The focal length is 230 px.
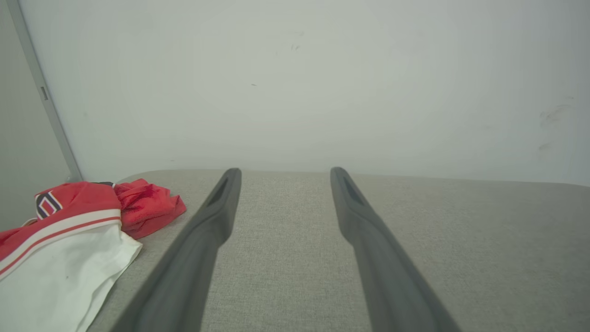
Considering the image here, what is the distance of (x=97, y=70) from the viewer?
597 mm

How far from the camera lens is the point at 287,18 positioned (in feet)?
1.76

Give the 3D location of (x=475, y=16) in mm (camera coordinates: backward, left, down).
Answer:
(-518, -438, -345)

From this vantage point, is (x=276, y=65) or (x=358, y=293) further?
(x=276, y=65)

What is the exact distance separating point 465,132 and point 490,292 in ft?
1.76

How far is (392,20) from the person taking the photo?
53.0 cm

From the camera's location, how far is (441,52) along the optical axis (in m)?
0.55

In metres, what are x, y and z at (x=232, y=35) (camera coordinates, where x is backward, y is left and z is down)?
(-0.556, 0.154, -0.309)

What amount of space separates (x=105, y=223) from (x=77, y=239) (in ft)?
0.10

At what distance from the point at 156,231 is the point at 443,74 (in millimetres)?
714

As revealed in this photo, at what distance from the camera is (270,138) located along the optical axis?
0.66 metres

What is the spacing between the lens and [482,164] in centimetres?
67.1

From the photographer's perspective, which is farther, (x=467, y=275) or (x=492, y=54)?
(x=492, y=54)

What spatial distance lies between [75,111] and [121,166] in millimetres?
205

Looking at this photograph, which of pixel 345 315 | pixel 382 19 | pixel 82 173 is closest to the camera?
pixel 345 315

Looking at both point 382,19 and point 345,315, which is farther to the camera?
point 382,19

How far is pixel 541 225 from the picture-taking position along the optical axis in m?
0.33

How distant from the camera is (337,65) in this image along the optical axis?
22.66 inches

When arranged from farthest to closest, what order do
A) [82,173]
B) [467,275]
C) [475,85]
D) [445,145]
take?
[82,173] > [445,145] > [475,85] > [467,275]

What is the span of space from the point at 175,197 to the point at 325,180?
0.883 ft

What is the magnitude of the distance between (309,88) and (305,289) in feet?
1.61

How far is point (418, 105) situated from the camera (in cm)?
60.8

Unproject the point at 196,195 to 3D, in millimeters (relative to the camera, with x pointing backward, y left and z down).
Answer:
(-396, 174, 64)
